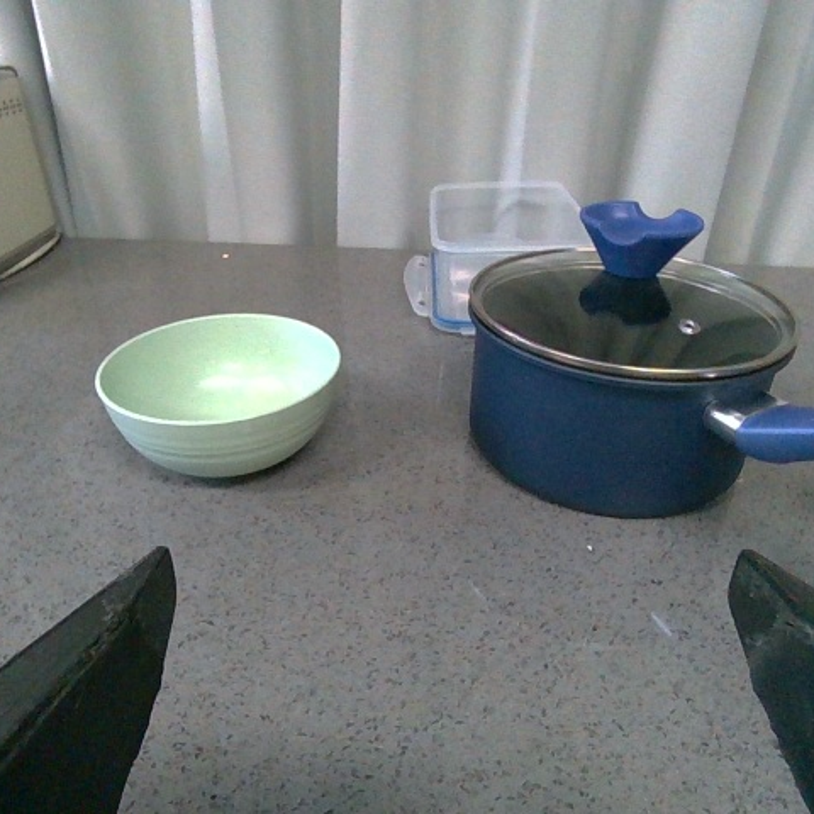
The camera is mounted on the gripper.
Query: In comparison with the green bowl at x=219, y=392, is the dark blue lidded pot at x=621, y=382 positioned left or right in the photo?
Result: right
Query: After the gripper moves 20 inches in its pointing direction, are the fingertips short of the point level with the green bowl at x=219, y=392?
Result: no
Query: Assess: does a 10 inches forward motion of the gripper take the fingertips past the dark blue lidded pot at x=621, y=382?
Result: yes
